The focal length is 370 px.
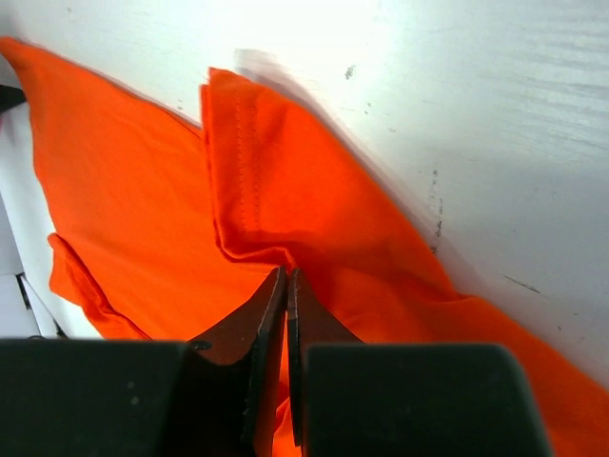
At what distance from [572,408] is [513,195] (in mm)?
72

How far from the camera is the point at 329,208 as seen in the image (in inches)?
6.36

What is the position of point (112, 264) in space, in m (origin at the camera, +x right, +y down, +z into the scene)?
(-0.196, 0.031, 0.378)

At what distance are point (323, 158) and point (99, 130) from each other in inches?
9.44

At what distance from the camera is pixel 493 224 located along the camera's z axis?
0.402 feet

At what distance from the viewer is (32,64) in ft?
1.185

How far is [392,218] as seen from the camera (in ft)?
0.470

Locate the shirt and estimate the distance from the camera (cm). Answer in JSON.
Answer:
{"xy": [314, 190], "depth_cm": 16.4}

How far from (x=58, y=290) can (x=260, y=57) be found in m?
0.487

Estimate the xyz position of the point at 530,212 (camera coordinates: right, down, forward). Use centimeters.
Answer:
(7.0, -0.7, 11.4)

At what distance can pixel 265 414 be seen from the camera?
66 mm

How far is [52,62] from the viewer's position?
32.8 cm

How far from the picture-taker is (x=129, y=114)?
0.262 meters

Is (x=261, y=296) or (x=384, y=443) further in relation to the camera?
(x=261, y=296)

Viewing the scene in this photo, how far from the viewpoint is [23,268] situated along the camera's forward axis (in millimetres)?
839

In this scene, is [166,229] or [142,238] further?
[142,238]

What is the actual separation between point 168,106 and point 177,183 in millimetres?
49

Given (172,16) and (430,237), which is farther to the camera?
(172,16)
